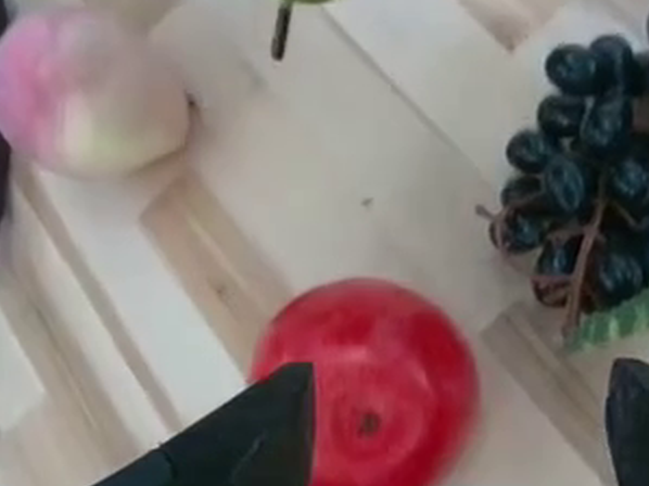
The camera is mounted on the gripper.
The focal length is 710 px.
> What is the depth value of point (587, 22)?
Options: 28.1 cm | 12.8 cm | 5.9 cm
28.1 cm
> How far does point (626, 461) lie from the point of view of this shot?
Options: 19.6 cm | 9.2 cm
9.2 cm
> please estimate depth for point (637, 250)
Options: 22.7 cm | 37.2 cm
22.7 cm
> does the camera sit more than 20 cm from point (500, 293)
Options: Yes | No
Yes
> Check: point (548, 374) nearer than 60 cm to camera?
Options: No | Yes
Yes
